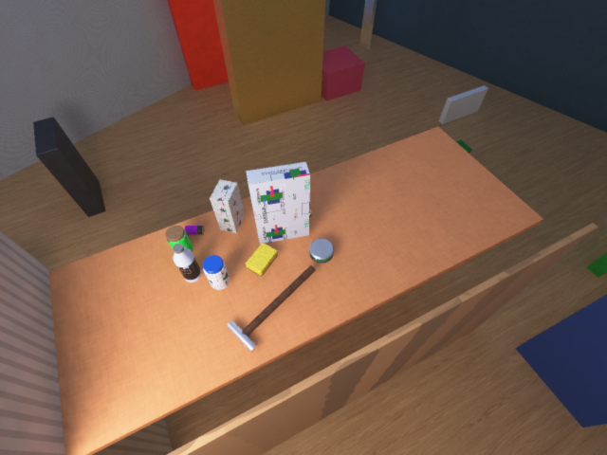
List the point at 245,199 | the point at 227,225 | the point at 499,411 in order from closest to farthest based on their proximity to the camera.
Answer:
the point at 227,225 → the point at 245,199 → the point at 499,411

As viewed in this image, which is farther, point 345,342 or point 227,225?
point 345,342

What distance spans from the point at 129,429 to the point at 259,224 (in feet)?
2.17

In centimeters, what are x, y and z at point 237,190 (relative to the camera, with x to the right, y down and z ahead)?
(-22.4, -12.7, 117.0)

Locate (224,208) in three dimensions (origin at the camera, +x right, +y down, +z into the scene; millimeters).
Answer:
(-262, -64, 1139)

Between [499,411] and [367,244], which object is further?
[499,411]

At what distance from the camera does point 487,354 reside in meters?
1.88

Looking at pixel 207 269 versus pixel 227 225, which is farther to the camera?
pixel 227 225

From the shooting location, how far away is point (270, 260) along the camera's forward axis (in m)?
1.16

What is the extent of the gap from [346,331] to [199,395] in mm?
1153

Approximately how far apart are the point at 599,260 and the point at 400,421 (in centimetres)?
157.8

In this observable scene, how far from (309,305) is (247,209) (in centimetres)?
45.2

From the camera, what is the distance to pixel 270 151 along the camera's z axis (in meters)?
2.82

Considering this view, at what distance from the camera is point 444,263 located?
117.8 centimetres

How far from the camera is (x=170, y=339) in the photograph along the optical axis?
103.0 centimetres

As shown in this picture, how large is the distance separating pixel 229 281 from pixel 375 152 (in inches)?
32.80

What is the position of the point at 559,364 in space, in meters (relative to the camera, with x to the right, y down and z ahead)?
(1.234, 0.662, 1.663)

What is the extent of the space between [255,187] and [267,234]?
247 millimetres

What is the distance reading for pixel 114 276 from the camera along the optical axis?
1.15 meters

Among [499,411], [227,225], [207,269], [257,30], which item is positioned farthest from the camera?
[257,30]

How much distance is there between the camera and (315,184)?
1.39 m

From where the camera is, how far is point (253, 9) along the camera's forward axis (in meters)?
2.34

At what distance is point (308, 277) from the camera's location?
44.80 inches
